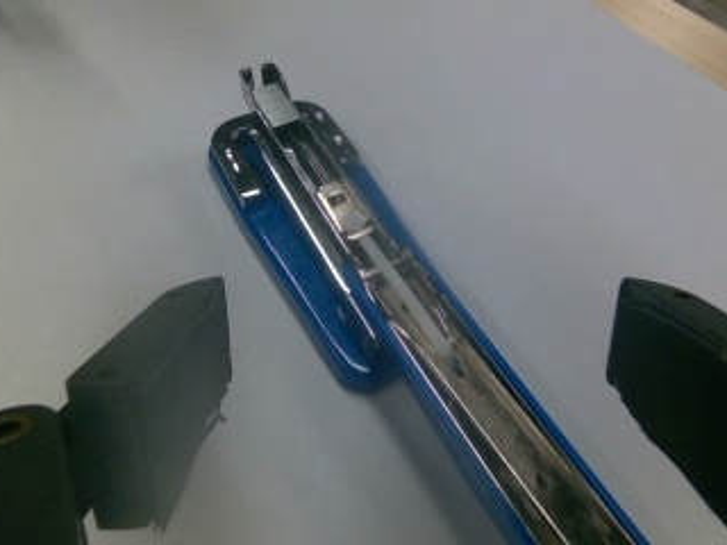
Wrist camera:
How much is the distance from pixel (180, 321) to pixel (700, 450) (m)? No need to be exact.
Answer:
0.08 m
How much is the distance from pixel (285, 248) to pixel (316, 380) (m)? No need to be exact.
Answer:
0.05 m
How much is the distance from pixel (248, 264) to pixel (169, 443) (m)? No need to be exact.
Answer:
0.13 m
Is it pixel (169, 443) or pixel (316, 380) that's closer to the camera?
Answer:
pixel (169, 443)
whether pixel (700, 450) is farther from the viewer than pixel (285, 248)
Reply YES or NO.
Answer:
NO
